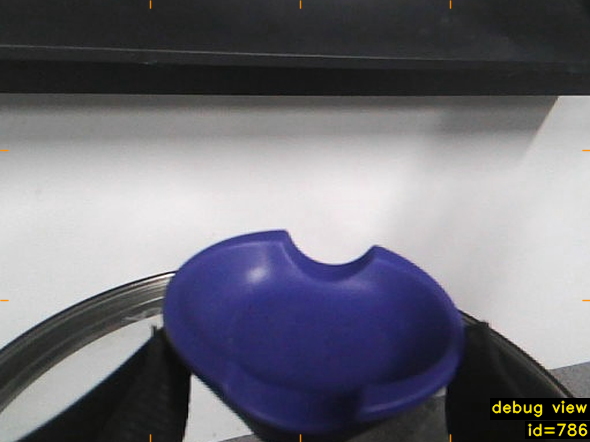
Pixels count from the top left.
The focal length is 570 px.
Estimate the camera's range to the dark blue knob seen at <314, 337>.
I'd estimate 4.7 inches.

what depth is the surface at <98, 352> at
I'd estimate 15.8 inches.

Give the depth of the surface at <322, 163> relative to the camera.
15.3 inches.

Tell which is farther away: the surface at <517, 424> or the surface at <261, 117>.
The surface at <261, 117>.

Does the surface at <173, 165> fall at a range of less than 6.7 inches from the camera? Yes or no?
No

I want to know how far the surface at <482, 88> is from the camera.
I'd say 13.0 inches.

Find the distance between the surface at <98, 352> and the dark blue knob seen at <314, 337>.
Roughly 12.7 inches.

